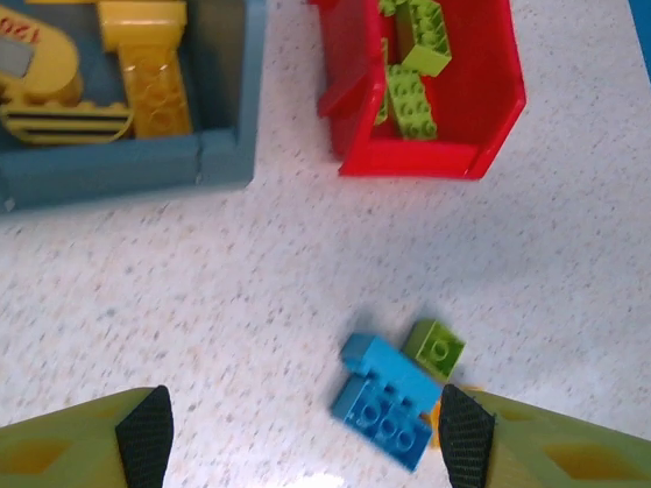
Q1. Please estimate the fingertips' distance from the small lime lego seen at (433, 347). No need to be exact.
A1. about 24 cm

